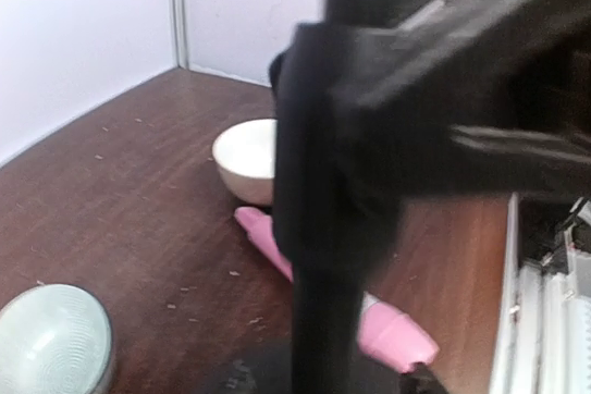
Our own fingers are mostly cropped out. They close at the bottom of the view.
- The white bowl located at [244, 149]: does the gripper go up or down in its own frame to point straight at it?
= down
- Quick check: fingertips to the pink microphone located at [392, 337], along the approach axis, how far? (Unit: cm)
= 11.7
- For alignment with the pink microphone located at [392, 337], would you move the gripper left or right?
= right
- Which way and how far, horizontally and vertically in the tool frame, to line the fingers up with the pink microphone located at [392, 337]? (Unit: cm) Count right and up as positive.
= (4.6, -10.9)
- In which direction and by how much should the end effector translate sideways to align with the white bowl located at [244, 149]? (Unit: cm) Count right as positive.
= -9.8
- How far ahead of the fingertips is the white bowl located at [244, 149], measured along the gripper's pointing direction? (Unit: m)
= 0.336
